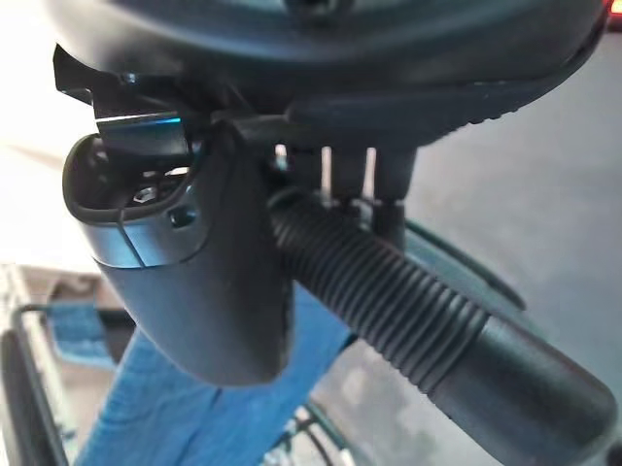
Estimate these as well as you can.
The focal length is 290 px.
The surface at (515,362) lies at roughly 6.6 cm from the camera.
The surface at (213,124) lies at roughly 6.4 cm from the camera.
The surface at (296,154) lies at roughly 9.9 cm from the camera.
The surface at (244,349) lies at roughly 8.0 cm from the camera.
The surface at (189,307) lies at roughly 6.6 cm from the camera.
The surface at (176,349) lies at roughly 7.4 cm from the camera.
